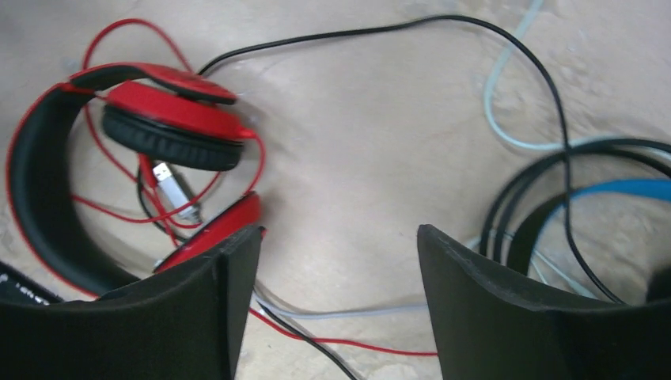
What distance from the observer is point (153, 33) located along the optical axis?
268 millimetres

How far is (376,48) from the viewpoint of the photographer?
266 mm

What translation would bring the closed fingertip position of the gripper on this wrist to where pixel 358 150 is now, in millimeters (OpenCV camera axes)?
(15, -52, 129)

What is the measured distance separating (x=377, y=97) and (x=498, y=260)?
16.3 centimetres

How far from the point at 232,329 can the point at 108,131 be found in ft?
0.558

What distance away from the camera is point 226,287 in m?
0.106

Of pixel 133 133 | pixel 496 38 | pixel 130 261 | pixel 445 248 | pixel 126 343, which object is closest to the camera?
pixel 126 343

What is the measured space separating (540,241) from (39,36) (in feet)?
1.438

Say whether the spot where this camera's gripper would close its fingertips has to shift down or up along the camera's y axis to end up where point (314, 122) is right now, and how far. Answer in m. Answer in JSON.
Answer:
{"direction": "up", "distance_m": 0.074}

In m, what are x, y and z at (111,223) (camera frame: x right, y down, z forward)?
(-0.199, 0.024, 0.293)

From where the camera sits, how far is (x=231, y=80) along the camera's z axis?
0.893ft

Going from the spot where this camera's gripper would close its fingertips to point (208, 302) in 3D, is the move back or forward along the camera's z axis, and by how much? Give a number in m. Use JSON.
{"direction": "back", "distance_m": 0.057}

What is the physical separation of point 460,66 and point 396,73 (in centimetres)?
4.9

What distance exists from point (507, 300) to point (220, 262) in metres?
0.077

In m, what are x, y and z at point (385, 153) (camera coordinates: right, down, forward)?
(0.035, -0.034, 0.278)

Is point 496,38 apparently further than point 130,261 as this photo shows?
No

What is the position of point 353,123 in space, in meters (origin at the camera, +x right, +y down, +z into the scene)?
(0.009, -0.057, 0.275)

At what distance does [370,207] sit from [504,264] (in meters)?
0.120

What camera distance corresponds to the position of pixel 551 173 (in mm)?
277

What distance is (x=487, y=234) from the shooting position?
0.276m

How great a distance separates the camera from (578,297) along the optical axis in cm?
7.2

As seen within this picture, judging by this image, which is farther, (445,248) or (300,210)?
(300,210)

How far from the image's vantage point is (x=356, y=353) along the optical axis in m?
0.306

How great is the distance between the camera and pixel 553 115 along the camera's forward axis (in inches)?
10.63

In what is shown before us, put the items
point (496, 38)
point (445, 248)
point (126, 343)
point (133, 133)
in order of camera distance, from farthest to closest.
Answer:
1. point (496, 38)
2. point (133, 133)
3. point (445, 248)
4. point (126, 343)

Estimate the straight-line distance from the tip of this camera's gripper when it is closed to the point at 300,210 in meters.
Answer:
0.141
